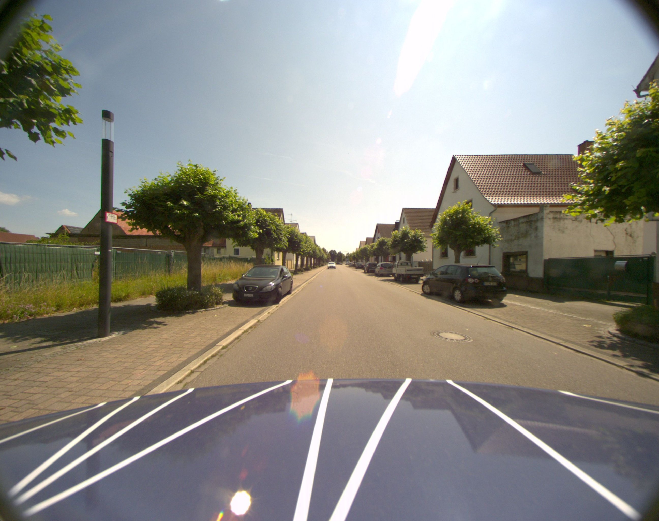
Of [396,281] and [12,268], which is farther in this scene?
[396,281]

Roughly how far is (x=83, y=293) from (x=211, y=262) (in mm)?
8504

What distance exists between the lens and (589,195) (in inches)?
211

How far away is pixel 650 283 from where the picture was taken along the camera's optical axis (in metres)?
7.47

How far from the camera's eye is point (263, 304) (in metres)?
9.21

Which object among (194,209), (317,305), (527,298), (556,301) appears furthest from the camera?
(527,298)

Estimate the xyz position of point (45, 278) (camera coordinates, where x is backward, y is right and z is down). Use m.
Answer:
(-7.49, -9.25, 0.51)

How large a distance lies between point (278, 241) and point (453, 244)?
10.0 meters

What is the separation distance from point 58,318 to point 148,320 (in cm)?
234

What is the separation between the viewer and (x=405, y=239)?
21598mm

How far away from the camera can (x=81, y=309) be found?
707cm

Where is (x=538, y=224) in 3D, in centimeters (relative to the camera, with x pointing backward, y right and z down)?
(-1162, 1041, -193)

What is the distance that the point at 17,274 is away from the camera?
22.6ft

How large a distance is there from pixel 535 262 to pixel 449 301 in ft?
18.9

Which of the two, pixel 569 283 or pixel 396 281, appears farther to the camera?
pixel 396 281

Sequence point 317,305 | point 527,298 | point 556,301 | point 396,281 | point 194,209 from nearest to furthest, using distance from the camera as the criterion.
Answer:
point 194,209
point 317,305
point 556,301
point 527,298
point 396,281

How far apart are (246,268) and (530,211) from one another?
21670 millimetres

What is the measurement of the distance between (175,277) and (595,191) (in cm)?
1682

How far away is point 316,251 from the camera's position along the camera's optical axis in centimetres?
3919

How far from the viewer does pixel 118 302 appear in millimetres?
8119

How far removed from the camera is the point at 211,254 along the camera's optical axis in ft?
102

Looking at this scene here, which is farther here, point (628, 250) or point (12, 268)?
point (628, 250)

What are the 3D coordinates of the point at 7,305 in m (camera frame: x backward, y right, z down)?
(-5.55, -7.76, 1.02)
